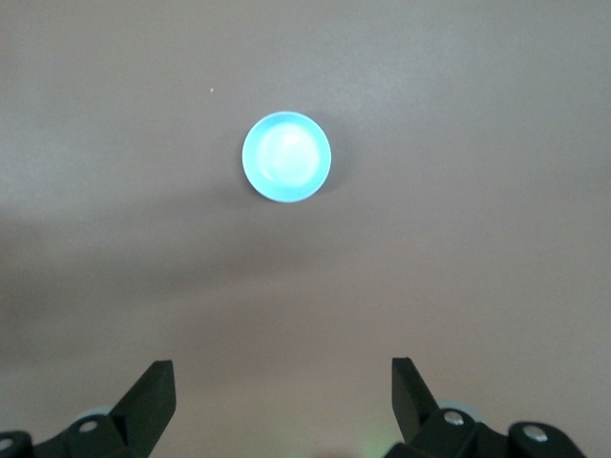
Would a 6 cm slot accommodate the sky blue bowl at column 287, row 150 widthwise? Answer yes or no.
no
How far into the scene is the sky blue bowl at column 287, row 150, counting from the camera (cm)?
Looks like 52.9 cm.
